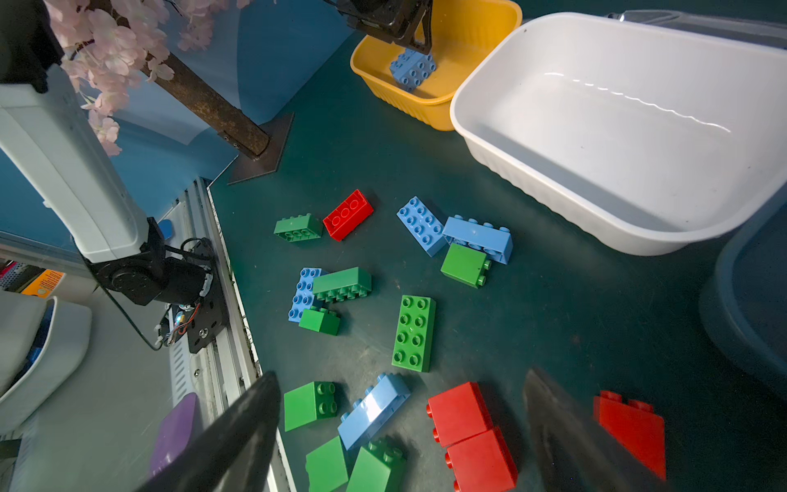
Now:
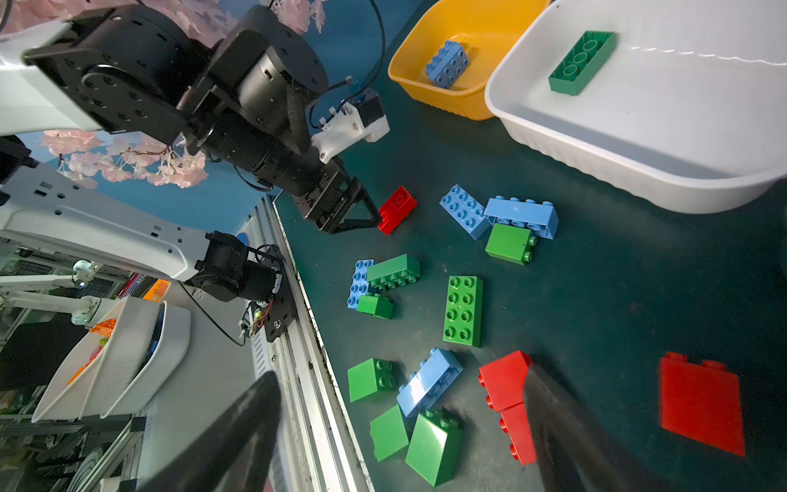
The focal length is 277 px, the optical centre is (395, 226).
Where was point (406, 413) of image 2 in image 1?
[347, 446]
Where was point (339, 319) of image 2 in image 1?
[278, 332]
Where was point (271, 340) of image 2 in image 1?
[194, 350]
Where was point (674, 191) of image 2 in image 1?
[621, 235]
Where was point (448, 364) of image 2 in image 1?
[395, 393]
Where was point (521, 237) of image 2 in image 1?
[476, 260]
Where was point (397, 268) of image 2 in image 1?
[347, 282]
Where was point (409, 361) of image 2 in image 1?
[353, 383]
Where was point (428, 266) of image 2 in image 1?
[380, 280]
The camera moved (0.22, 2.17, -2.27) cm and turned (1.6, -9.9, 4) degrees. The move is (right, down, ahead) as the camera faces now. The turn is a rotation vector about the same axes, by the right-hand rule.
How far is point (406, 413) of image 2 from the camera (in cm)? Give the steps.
In image 1: (347, 446)
Lens distortion: small, but non-square pixels can throw off triangulation
Depth by eye ≈ 25.9 cm
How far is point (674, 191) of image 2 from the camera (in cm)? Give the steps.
In image 1: (621, 235)
Lens distortion: small
Corrected for the turn = (621, 235) rotated by (-1.6, 9.9, -4) degrees = (715, 225)
Disparity in x = 715 - 674 = 41 px
Pixels from centre = 715 - 395 = 320 px
Depth = (focal length · move right - pixels from centre · move ahead) / disparity = (277 · 0.22 - 320 · (-2.27)) / 41 = (60.94 - (-726.4)) / 41 = 787.34 / 41 = 19.2 cm
